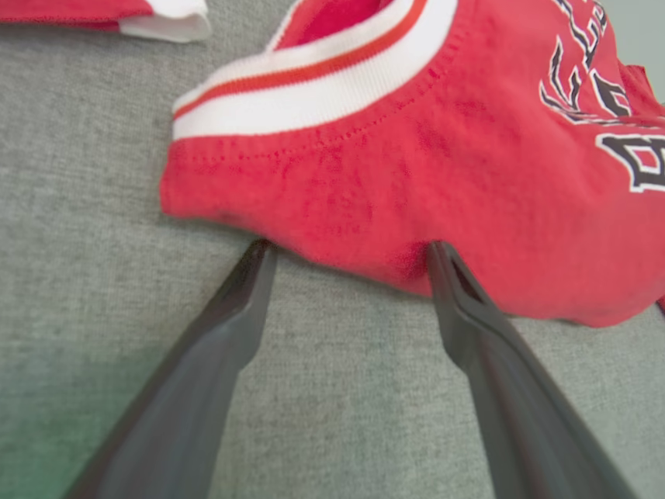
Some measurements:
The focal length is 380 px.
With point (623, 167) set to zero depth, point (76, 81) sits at -0.040 metres.
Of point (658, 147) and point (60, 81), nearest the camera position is point (60, 81).
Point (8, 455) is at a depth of 0.069 metres.
